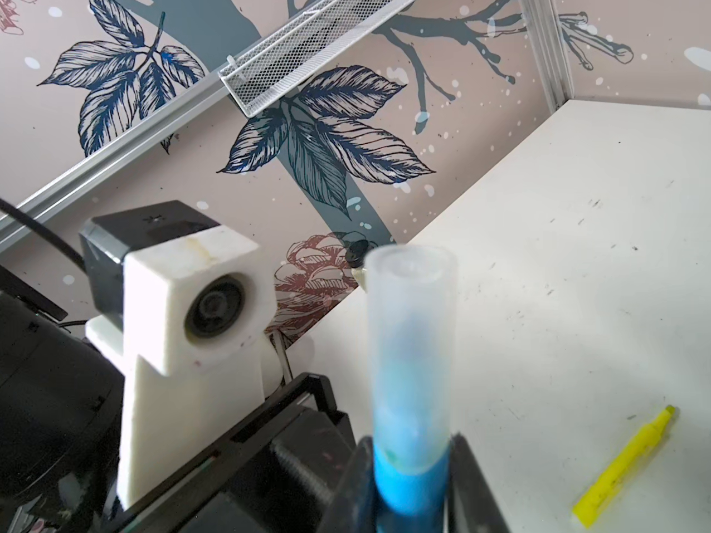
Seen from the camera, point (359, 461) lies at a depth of 86 mm.
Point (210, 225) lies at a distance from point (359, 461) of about 77 mm.
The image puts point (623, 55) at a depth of 562 mm.
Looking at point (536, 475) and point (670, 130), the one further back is point (670, 130).
